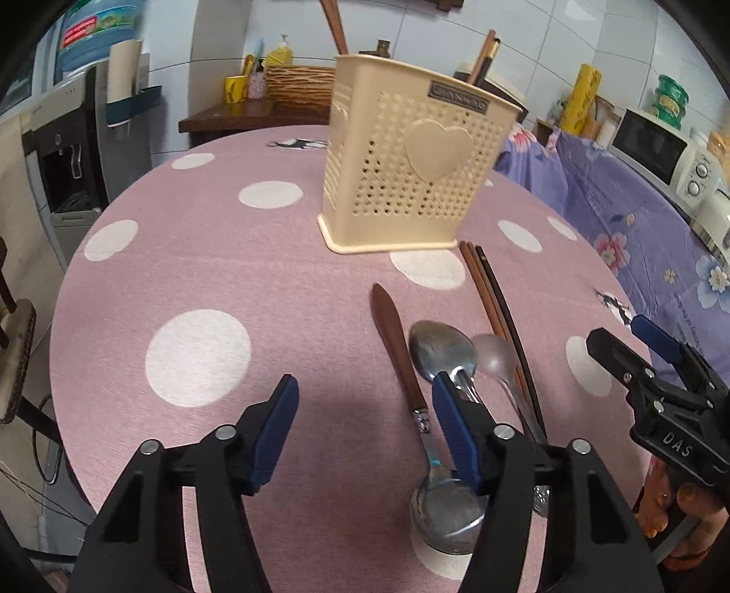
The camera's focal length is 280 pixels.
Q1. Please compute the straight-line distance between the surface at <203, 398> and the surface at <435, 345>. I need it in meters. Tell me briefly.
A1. The straight-line distance between the surface at <203, 398> and the surface at <435, 345> is 0.14 meters.

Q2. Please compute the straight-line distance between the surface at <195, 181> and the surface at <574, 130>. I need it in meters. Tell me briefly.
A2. The straight-line distance between the surface at <195, 181> and the surface at <574, 130> is 1.25 meters.

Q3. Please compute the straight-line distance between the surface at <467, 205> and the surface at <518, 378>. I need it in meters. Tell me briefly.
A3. The straight-line distance between the surface at <467, 205> and the surface at <518, 378> is 0.16 meters.

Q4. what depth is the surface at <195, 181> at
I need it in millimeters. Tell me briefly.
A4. The surface at <195, 181> appears at a camera distance of 280 millimeters.

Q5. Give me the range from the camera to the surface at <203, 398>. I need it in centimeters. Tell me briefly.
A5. The distance from the camera to the surface at <203, 398> is 13 centimeters.

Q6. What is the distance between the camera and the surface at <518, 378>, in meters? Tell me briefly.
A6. The surface at <518, 378> is at a depth of 0.17 meters.

